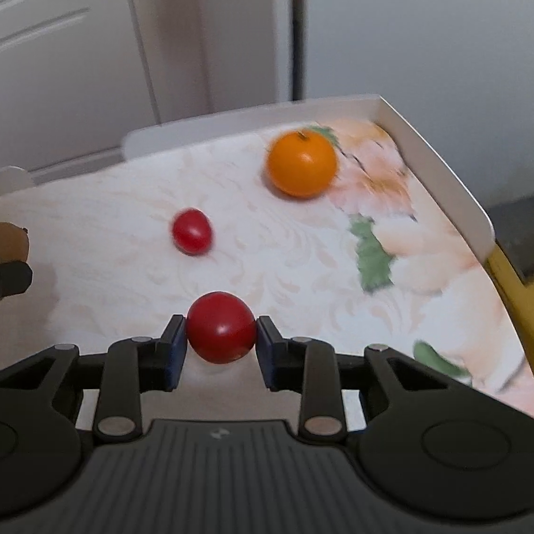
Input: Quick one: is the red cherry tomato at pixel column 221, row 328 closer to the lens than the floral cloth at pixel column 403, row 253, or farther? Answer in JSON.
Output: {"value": "closer"}
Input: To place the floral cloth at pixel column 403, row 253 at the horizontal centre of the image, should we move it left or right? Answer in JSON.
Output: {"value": "left"}
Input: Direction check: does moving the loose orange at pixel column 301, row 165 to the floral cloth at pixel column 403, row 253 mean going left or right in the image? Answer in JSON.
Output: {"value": "right"}
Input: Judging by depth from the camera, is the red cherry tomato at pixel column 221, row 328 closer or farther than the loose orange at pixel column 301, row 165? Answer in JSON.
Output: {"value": "closer"}
